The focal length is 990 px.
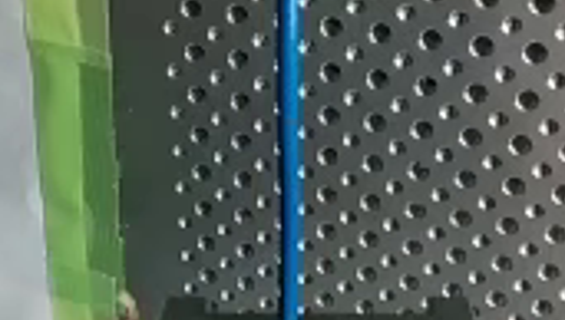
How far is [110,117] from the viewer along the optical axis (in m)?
0.459

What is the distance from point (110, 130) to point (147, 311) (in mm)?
109

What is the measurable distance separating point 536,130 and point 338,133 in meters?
0.083

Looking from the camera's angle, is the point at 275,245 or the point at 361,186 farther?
the point at 275,245

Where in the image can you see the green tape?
[67, 100]

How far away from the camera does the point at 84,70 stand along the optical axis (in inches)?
17.75

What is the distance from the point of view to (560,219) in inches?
16.23

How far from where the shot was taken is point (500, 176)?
0.411m

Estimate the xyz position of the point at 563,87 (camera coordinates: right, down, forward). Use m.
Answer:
(0.108, -0.028, 0.384)

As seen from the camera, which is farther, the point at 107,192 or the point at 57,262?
the point at 57,262

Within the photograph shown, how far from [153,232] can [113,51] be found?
0.096m

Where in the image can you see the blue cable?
(295,51)

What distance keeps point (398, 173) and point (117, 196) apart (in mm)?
142

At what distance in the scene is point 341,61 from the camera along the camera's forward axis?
40.8cm

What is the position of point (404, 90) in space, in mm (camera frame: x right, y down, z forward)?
(50, -28, 405)

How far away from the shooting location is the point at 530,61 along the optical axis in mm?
384

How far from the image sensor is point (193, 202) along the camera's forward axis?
0.469 metres

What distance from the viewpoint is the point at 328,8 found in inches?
15.64
